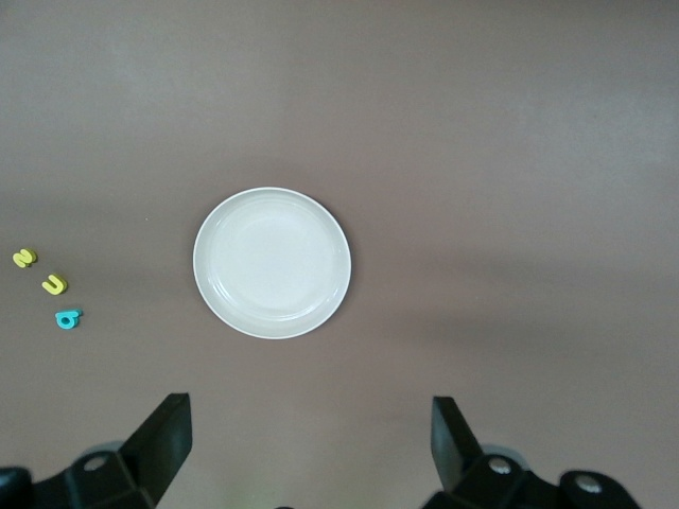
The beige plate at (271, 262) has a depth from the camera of 21.2 in.
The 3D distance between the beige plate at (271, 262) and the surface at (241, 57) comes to 9.9 in.
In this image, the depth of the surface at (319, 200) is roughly 20.6 in.
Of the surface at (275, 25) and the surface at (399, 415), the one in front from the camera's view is the surface at (275, 25).
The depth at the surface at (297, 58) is 19.0 in.
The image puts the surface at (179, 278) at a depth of 21.7 in.
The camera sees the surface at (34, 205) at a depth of 20.8 in.
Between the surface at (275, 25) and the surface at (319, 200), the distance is 8.3 in.
